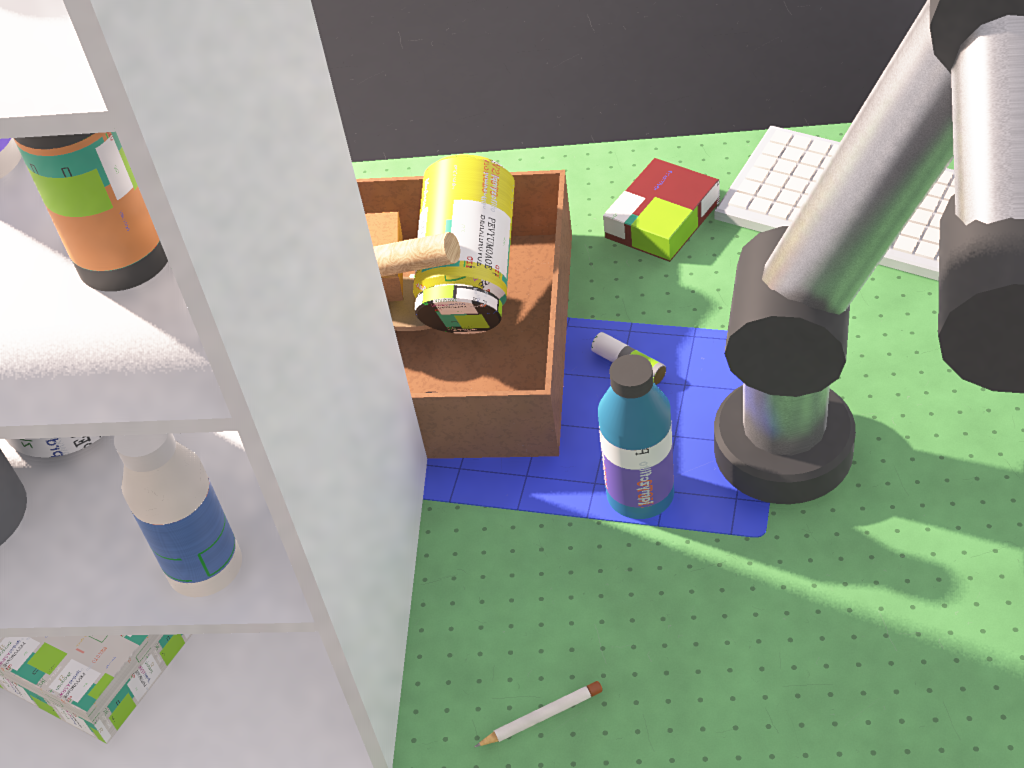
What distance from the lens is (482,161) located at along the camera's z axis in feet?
3.777

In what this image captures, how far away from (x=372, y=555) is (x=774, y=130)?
0.639 meters

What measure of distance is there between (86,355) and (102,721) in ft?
1.174

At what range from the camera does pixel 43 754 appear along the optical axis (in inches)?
38.63

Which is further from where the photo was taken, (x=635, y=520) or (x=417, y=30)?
(x=417, y=30)

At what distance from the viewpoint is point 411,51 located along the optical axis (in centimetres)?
285.1

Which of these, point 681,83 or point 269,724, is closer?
point 269,724

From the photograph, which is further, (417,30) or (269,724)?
(417,30)

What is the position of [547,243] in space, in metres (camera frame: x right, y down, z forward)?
(0.032, -0.127, 1.279)

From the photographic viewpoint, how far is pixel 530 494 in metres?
1.096

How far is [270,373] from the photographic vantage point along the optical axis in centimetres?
70.6

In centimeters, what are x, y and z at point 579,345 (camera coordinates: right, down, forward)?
(5.7, -3.3, 119.5)

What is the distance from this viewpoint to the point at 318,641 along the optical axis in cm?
101.7

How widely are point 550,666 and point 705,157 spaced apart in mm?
561

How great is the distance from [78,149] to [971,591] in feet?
2.207

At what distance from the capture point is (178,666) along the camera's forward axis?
1.016 m

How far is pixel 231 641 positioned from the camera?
1.025 m
